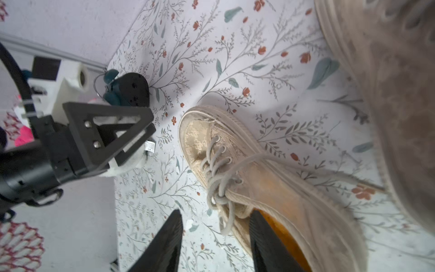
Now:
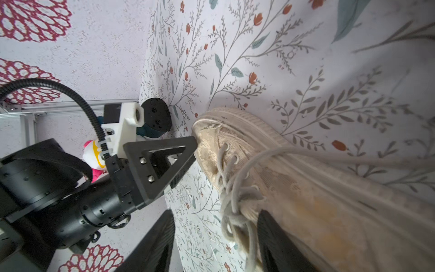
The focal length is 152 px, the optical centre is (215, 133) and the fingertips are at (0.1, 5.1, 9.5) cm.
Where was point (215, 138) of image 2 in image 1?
[208, 130]
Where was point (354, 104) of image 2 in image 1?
[309, 132]
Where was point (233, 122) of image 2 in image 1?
[226, 122]
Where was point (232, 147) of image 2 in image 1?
[222, 140]
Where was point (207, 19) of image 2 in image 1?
[218, 27]
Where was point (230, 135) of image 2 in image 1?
[223, 131]
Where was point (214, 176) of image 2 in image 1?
[198, 161]
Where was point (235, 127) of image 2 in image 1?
[228, 126]
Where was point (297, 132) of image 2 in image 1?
[269, 142]
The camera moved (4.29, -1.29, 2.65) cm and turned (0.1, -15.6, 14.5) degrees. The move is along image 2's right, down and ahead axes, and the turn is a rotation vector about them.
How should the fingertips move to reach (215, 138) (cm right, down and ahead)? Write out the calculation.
Match in image 1: (208, 130)
Lens distortion: small
With the camera's turn undone = (208, 130) rotated by (-0.1, 15.6, -14.5) degrees = (249, 127)
Shift in x = 249 − 215 = 34 px
Pixels from centre = 249 − 215 = 34 px
Depth = (focal length × move right − pixels from centre × move ahead) / shift = (152 × 4.29 − 34 × 2.65) / 34 = (652.08 − 90.1) / 34 = 561.98 / 34 = 16.5 cm
Right of the camera = (x − centre x) × depth / focal length = (215 − 215) × 16.5 / 152 = 0.0 cm
Down from the camera = (y − centre y) × depth / focal length = (138 − 133) × 16.5 / 152 = 0.5 cm
From the fingertips = (right, down, depth) − fingertips = (0.0, 0.5, 16.5) − (0.1, 5.1, 9.5) = (-0.1, -4.6, 7.0) cm
Is that point where the fingertips would close? no
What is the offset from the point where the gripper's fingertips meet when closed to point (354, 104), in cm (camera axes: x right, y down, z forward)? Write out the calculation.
Match in image 1: (309, 132)
Lens distortion: small
With the camera's turn undone = (309, 132) rotated by (-0.1, 15.6, -14.5) degrees = (375, 97)
Shift in x = 375 − 354 = 21 px
Pixels from centre = 375 − 215 = 160 px
Depth = (focal length × move right − pixels from centre × move ahead) / shift = (152 × 4.29 − 160 × 2.65) / 21 = (652.08 − 424) / 21 = 228.08 / 21 = 10.9 cm
Right of the camera ≈ 10.0 cm
Down from the camera ≈ -1.9 cm
From the fingertips = (right, down, depth) − fingertips = (10.0, -1.9, 10.9) − (0.1, 5.1, 9.5) = (9.9, -7.0, 1.4) cm
Is that point where the fingertips would close? no
